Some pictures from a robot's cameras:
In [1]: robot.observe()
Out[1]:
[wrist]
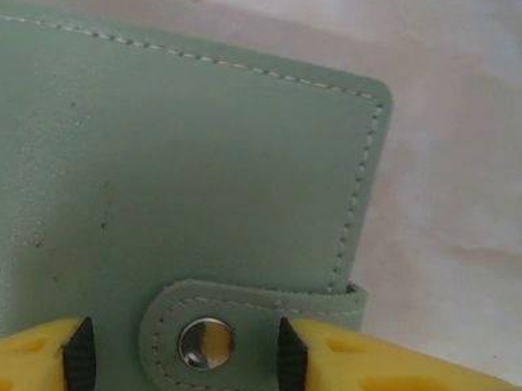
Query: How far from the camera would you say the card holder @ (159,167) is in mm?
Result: 95 mm
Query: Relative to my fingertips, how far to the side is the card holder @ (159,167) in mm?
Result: left by 5 mm
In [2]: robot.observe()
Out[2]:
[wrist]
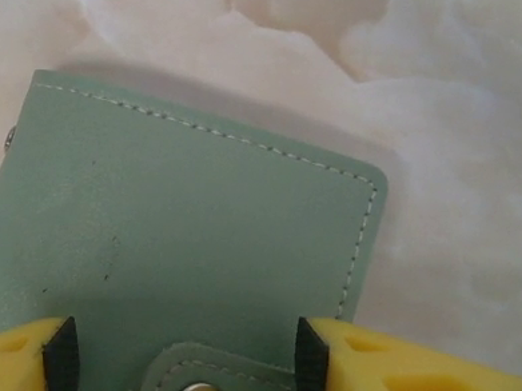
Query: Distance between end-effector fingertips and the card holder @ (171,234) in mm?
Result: 21 mm
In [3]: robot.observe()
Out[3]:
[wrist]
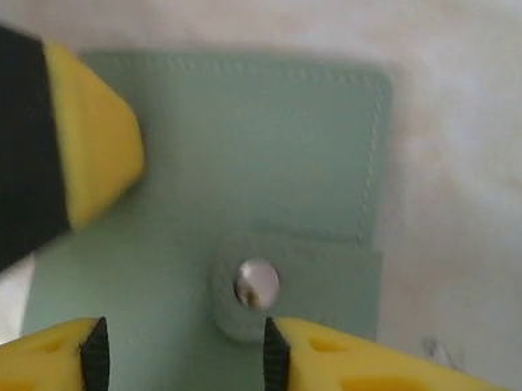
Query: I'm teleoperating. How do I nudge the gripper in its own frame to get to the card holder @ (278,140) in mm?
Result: right by 22 mm, up by 18 mm and forward by 47 mm
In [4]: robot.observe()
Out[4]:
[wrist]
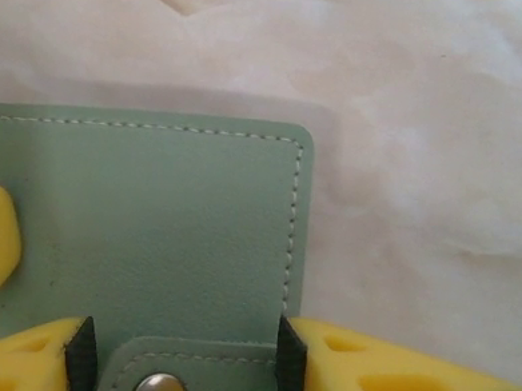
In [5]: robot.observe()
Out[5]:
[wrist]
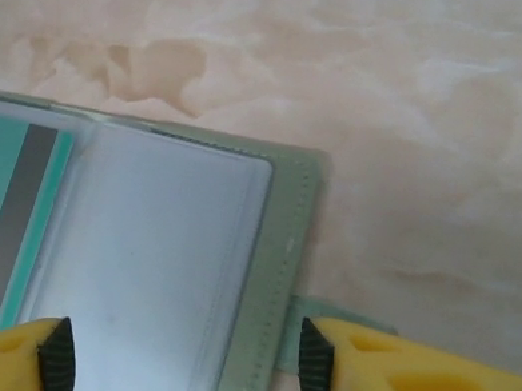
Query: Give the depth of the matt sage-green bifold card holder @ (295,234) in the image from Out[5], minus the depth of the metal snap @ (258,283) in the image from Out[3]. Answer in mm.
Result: 36 mm
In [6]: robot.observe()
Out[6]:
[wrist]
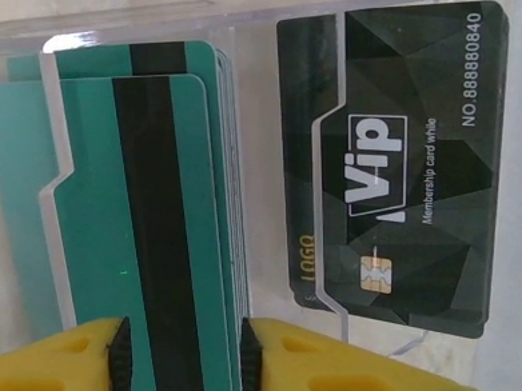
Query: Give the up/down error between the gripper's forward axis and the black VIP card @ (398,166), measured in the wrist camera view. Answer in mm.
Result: up by 7 mm
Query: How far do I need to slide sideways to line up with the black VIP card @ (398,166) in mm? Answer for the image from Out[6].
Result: right by 56 mm
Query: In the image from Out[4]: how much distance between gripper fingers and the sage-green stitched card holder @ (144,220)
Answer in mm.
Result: 24 mm
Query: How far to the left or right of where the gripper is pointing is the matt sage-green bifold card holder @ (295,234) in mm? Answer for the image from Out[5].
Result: right by 33 mm
